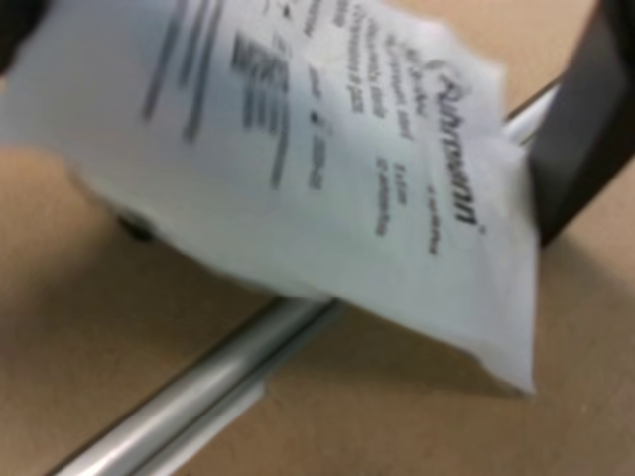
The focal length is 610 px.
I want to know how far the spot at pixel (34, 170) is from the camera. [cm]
It's roughly 12.9 cm from the lens.
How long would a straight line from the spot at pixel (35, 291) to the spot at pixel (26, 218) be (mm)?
Best guess: 17 mm.
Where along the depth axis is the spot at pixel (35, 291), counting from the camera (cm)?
Estimated at 11.4 cm.
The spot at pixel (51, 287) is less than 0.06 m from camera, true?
nope
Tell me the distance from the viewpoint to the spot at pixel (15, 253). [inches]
Somewhere near 4.6 in.
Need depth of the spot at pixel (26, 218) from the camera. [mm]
Maybe 122 mm.
